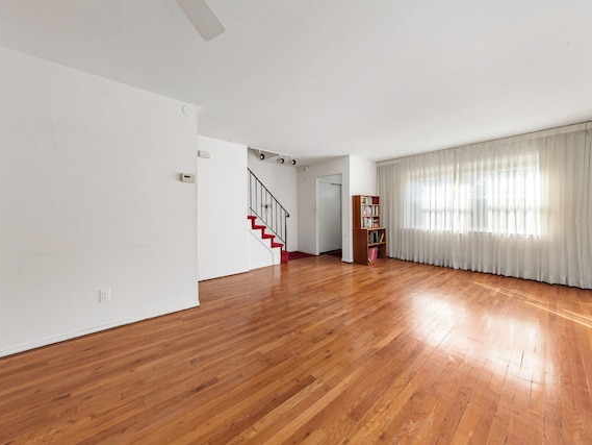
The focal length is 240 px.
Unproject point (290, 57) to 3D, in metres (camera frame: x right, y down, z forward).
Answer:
(-0.05, -1.48, 2.17)

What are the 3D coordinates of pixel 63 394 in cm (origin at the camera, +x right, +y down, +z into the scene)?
(-162, 120, 165)

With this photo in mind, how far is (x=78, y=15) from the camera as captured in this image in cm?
171

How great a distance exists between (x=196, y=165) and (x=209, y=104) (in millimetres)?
801

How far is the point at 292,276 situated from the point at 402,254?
3182 mm

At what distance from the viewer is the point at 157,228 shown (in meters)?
2.92

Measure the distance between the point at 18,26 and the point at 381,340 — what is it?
4.03m

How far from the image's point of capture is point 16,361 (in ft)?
6.61

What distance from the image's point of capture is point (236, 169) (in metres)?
4.84

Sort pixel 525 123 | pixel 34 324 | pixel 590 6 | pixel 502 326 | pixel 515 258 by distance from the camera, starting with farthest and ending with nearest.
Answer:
pixel 515 258
pixel 525 123
pixel 502 326
pixel 34 324
pixel 590 6

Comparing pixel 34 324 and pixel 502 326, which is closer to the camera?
pixel 34 324

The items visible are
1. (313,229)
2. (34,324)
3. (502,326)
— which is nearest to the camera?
(34,324)

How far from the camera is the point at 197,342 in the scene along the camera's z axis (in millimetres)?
2321

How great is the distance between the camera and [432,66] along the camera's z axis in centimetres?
231

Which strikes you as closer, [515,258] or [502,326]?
[502,326]

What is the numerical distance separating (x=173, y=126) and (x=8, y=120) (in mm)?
1399

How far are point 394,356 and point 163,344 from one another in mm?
2130

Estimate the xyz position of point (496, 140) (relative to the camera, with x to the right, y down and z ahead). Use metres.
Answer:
(3.79, -1.56, 4.62)

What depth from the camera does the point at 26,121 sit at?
219cm

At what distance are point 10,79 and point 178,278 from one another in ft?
8.08

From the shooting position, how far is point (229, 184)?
471cm

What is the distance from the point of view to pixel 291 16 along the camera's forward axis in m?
1.72

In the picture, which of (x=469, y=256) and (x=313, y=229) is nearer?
(x=469, y=256)
